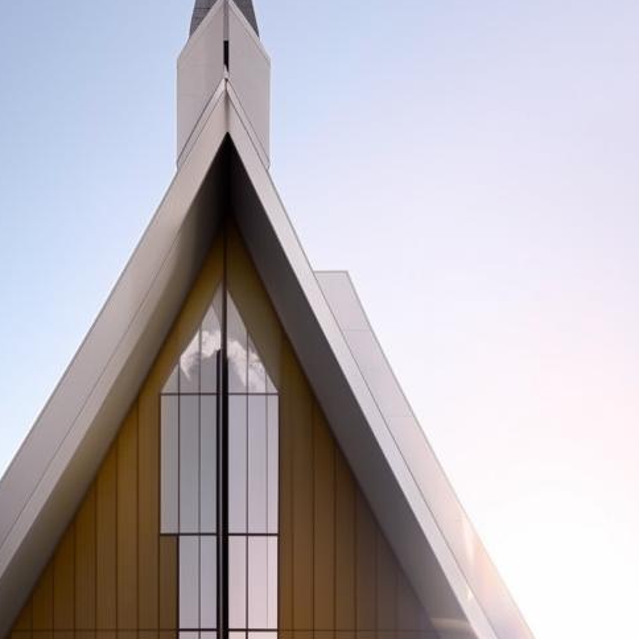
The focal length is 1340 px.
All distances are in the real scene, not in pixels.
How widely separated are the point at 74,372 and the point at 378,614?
345 inches

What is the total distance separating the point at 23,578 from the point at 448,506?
8.13 m

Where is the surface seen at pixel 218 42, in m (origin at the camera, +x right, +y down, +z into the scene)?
(-2.17, -5.89, 28.75)

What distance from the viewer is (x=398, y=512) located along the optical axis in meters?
24.8

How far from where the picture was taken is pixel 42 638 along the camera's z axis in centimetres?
2621

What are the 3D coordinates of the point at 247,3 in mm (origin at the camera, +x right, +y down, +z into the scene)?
(-1673, -7269, 31101)

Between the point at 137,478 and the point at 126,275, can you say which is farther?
the point at 137,478

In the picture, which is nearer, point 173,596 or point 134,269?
point 134,269

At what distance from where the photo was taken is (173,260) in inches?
973

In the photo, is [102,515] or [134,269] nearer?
[134,269]

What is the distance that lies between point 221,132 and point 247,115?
175 inches

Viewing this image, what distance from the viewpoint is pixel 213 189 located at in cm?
2603

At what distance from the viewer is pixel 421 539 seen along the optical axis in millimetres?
23864

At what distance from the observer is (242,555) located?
88.3 ft

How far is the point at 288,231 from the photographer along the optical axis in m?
23.5

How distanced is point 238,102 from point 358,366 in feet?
18.4

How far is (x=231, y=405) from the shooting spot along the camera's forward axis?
2759cm

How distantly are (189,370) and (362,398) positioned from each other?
5.72 m

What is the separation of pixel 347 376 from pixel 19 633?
8.87m

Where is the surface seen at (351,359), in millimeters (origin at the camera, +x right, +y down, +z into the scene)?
(556, 707, 23451)

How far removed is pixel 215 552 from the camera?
26.9 m
